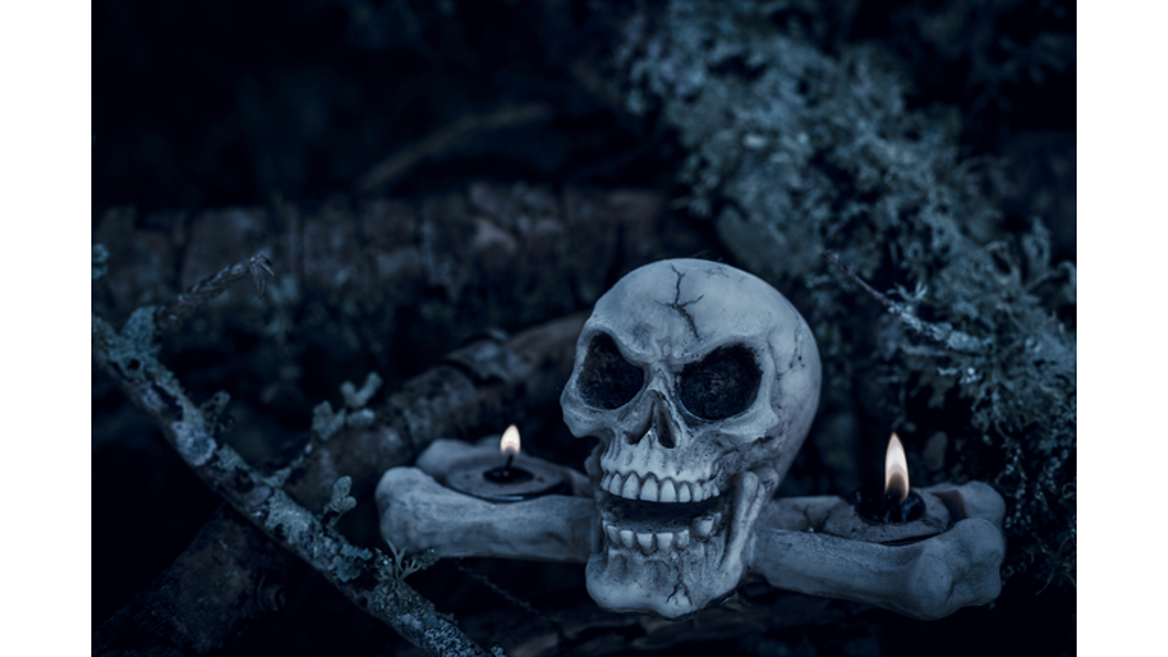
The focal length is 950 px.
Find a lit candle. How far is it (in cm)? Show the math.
Location: (505, 475)
Opposite edges: (450, 469), (569, 482)
Size in pixels = √((569 - 450)² + (482 - 469)²) = 120 px
Actual size ≈ 4.1 cm
Depth = focal length · actual size / size in pixels = 950 · 4.1 / 120 = 32.5 cm
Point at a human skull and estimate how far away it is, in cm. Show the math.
Location: (685, 428)
Opposite edges: (651, 610), (715, 263)
Size in pixels = √((715 - 651)² + (610 - 263)²) = 353 px
Actual size ≈ 10.4 cm
Depth = focal length · actual size / size in pixels = 950 · 10.4 / 353 = 28.0 cm
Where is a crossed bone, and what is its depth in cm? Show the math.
Location: (765, 554)
Opposite edges: (377, 504), (998, 568)
Size in pixels = √((998 - 377)² + (568 - 504)²) = 624 px
Actual size ≈ 19.1 cm
Depth = focal length · actual size / size in pixels = 950 · 19.1 / 624 = 29.1 cm
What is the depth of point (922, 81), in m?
0.443
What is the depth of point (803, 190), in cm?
40.5
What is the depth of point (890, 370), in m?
0.360
